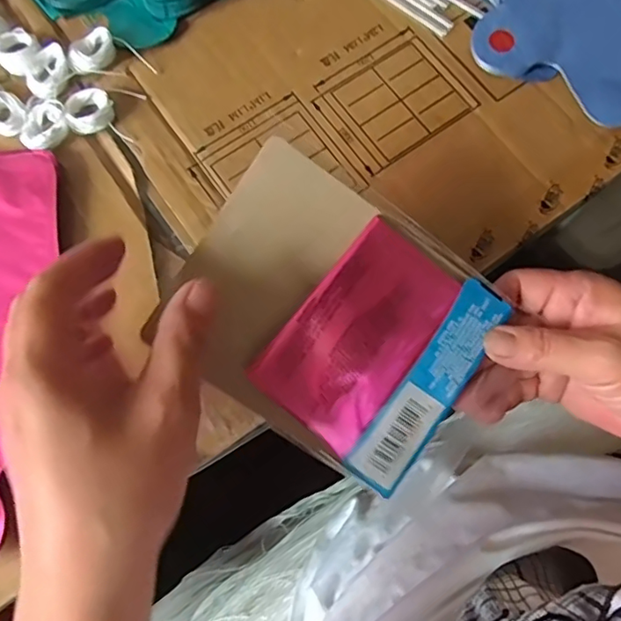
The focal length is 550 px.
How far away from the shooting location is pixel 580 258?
2.483 ft

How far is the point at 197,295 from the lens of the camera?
0.741 ft

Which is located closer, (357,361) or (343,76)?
(357,361)

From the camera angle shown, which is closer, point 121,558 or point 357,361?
point 121,558

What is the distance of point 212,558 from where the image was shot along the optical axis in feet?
1.567

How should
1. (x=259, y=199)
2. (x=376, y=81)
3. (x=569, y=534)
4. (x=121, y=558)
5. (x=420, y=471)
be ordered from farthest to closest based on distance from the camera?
1. (x=420, y=471)
2. (x=376, y=81)
3. (x=569, y=534)
4. (x=259, y=199)
5. (x=121, y=558)

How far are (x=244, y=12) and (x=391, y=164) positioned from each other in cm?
14.9

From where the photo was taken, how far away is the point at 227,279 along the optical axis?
0.818ft

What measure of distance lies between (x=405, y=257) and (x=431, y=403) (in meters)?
0.073

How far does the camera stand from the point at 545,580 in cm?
26.4

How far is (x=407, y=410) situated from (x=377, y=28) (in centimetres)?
25.1

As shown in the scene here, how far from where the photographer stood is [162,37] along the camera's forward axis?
1.179 ft

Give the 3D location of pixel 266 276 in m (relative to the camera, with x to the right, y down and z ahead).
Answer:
(-0.020, -0.016, 0.253)

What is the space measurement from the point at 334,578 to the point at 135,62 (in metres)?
0.365

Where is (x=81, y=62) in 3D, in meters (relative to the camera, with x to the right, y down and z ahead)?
(-0.143, -0.155, 0.345)

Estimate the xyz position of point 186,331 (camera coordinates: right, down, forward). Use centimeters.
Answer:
(-4.9, 0.8, 21.6)

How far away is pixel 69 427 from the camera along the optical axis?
7.57 inches

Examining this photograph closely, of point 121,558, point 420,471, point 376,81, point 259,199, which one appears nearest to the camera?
point 121,558

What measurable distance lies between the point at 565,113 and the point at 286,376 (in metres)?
0.241

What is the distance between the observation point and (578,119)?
1.110ft

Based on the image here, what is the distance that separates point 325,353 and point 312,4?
248 millimetres

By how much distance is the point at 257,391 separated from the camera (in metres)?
0.263

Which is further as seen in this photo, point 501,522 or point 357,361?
point 501,522
